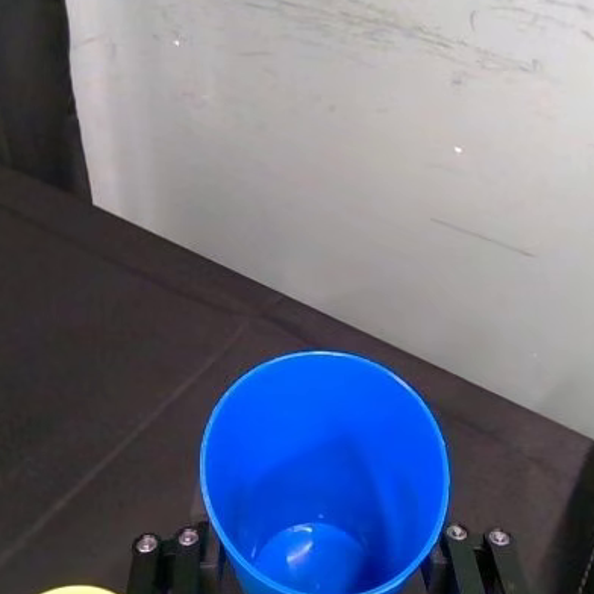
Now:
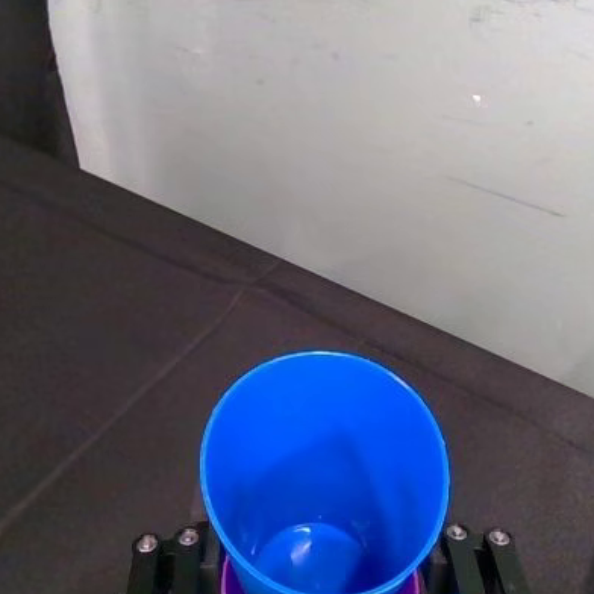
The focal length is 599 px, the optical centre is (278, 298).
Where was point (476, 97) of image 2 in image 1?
[457, 149]
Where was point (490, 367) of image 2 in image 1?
[463, 392]
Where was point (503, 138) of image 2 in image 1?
[482, 186]
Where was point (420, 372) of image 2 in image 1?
hidden
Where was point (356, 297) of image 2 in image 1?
[347, 329]
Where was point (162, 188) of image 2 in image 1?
[167, 221]
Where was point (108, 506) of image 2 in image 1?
[131, 507]
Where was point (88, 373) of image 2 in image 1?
[111, 392]
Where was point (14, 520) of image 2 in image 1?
[50, 517]
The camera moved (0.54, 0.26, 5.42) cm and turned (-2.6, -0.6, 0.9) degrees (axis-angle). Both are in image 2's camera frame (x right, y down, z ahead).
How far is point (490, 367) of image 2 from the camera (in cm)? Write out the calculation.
In image 1: (463, 392)
Lens distortion: small
Without the rotation = (463, 392) rotated by (2.6, 0.6, -0.9) degrees = (470, 362)
Parallax in x = 470 - 490 = -20 px
Pixels from centre = 470 - 278 = 192 px
Depth = (focal length × move right - pixels from centre × move ahead) / parallax = (599 × 0.54 - 192 × 5.42) / (-20) = (323.46 - 1040.64) / (-20) = -717.18 / (-20) = 35.9 cm
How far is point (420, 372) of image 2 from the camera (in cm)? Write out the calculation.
In image 1: hidden, so can't triangulate
Depth by eye ≈ 36.2 cm
